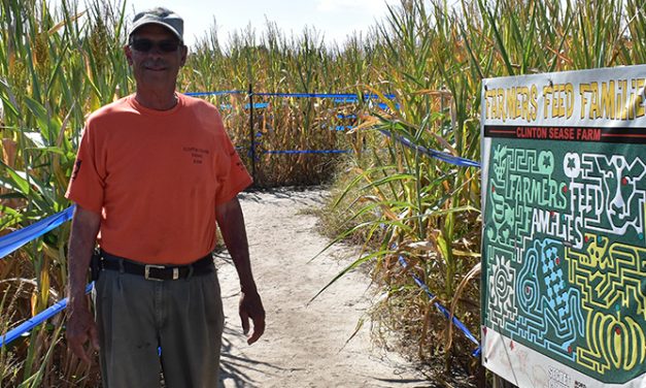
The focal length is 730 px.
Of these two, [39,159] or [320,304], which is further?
[320,304]

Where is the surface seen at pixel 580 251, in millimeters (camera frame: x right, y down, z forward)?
(856, 190, 2439)

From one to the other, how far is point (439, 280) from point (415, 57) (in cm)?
138

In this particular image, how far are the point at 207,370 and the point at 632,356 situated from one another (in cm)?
159

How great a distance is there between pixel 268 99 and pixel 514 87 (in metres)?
9.64

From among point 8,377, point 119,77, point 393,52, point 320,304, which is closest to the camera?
point 8,377

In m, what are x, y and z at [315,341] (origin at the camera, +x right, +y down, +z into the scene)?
(-0.05, 1.00, 5.00)

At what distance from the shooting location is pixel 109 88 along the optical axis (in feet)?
13.6

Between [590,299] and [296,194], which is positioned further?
[296,194]

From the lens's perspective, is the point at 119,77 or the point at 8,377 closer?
the point at 8,377

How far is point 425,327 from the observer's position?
12.9 feet

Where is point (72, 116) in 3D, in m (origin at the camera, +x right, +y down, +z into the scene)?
(-1.33, -0.41, 3.90)

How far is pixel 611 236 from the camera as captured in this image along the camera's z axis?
2.30 metres

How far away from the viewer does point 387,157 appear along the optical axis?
24.4 ft

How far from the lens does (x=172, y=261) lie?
9.21 feet

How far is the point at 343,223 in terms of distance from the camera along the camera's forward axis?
753 centimetres

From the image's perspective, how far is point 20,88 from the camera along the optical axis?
349cm

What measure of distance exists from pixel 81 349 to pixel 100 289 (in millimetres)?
245

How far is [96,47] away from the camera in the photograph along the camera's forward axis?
388cm

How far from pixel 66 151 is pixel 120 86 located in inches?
32.2

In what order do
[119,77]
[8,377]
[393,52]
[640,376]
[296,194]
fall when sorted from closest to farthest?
[640,376], [8,377], [119,77], [393,52], [296,194]

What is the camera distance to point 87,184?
107 inches

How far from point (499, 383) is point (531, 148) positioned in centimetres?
107
